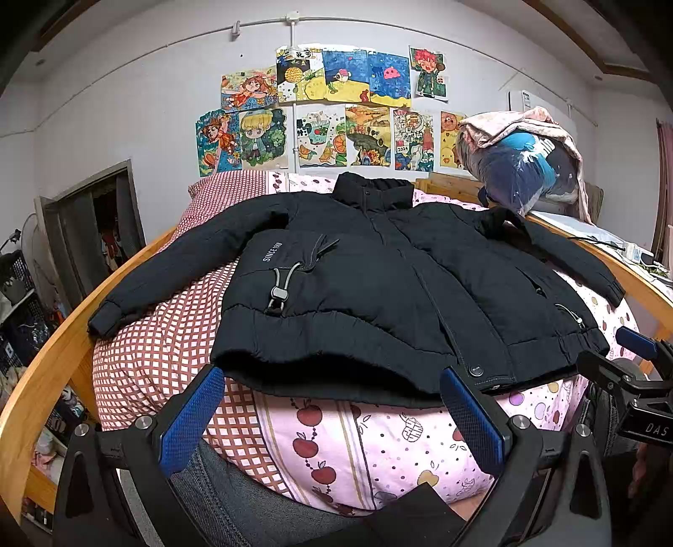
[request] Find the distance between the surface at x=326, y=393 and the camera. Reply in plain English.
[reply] Its depth is about 16 centimeters.
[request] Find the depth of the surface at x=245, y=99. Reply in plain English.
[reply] 105 centimeters.
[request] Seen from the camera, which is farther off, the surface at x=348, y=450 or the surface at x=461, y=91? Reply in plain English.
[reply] The surface at x=461, y=91, it's more distant.
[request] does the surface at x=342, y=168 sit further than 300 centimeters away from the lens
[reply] no
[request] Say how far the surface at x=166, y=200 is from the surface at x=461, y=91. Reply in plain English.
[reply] Somewhere around 195 centimeters.
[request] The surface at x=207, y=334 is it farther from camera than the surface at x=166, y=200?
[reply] no
